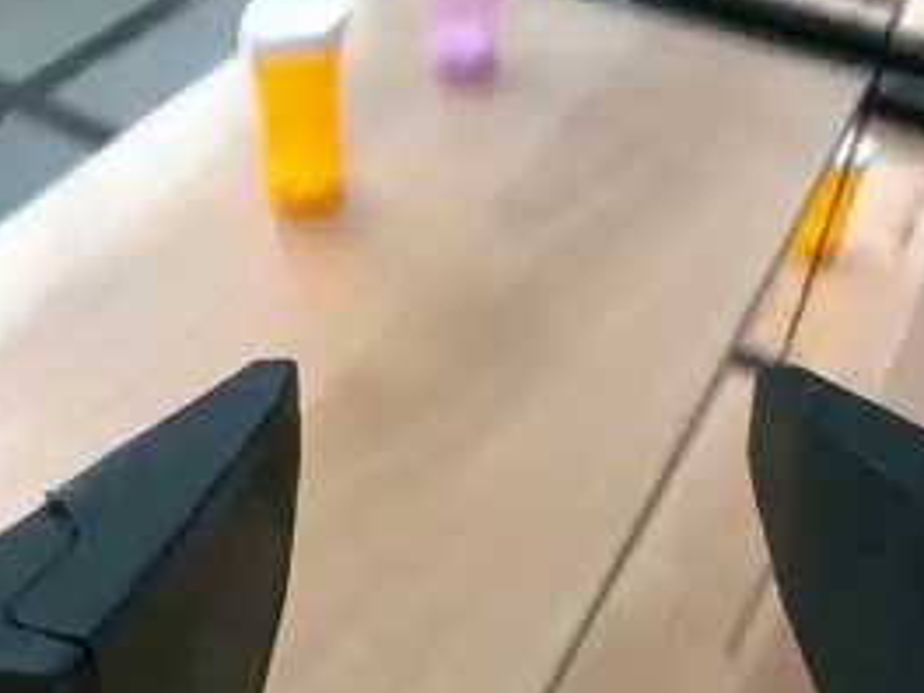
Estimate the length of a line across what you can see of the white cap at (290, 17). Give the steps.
Physical size: about 2.7 cm
Edges: (243, 17), (344, 17)
Size in the image = 344 - 243 = 101 px
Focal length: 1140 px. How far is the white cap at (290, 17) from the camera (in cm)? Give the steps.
Distance from the camera = focal length * physical size / size in the image = 1140 * 2.7 / 101 = 30.5 cm
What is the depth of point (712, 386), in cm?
28.5
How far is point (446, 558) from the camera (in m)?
0.244
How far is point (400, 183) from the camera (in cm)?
34.4
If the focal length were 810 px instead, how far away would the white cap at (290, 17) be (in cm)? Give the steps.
Distance from the camera = focal length * physical size / size in the image = 810 * 2.7 / 101 = 21.7 cm
